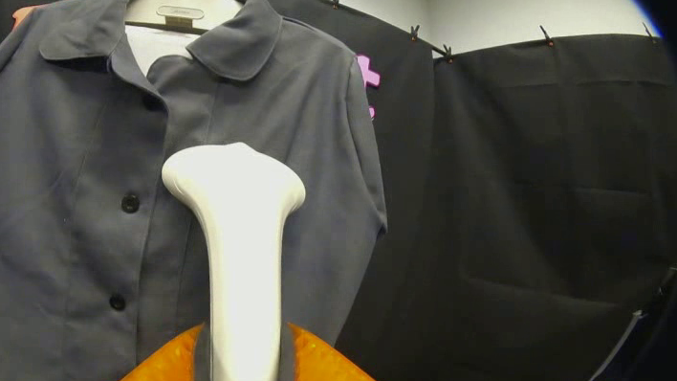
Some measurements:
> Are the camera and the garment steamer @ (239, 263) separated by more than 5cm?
yes
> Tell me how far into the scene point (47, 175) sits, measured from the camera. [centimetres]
16.9cm
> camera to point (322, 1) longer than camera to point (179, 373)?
yes
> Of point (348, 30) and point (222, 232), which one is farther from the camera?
point (348, 30)
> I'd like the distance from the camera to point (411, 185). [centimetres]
118.3cm
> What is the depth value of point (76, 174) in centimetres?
18.2cm
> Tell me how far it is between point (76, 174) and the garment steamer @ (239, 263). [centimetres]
17.6cm
